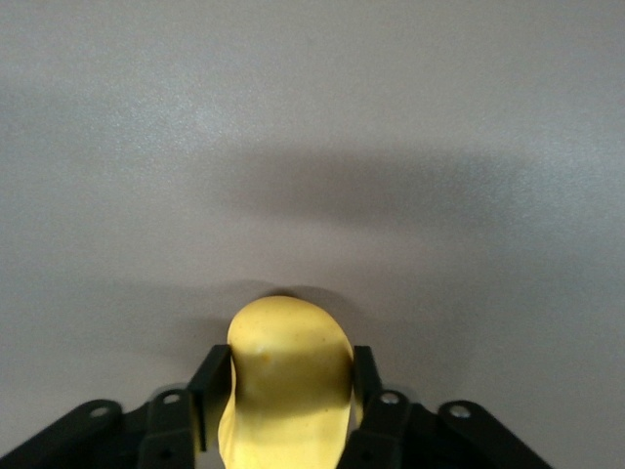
the spot at [3, 292]–the spot at [154, 322] distance (cm) = 6.6
less depth (the spot at [322, 397] vs the spot at [565, 257]) = spot at [322, 397]
dist the spot at [322, 397] to the spot at [526, 28] (cm) = 16.5
the spot at [326, 282] depth (cm) = 16.7
depth at the spot at [3, 292] (cm) = 16.4
the spot at [526, 28] distance from lens (cm) = 14.9
the spot at [154, 322] range from camera (cm) = 16.9
direct distance the spot at [565, 257]–the spot at [352, 158] (cm) = 10.6
